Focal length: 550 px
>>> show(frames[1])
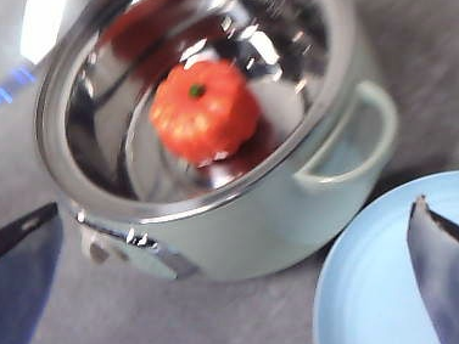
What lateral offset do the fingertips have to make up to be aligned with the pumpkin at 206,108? It's 0.8 in left.
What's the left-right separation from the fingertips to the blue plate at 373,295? Just about 3.7 in right.
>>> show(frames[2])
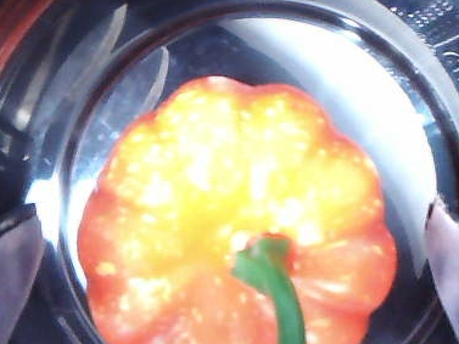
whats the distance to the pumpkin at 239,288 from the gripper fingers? Around 0.8 in, I'd say.
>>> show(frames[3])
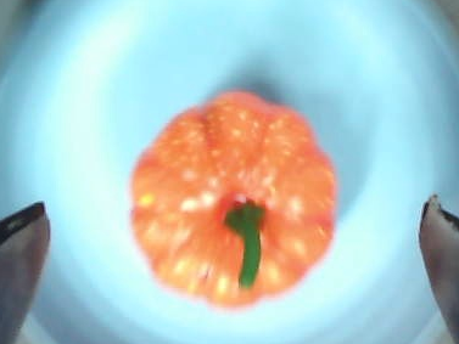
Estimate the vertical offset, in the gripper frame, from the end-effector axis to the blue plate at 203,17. It's 1.0 in up.
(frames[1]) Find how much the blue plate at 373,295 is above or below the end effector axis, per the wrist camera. Looks like 7.1 in down.
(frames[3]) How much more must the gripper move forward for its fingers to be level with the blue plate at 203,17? 4.8 in forward.
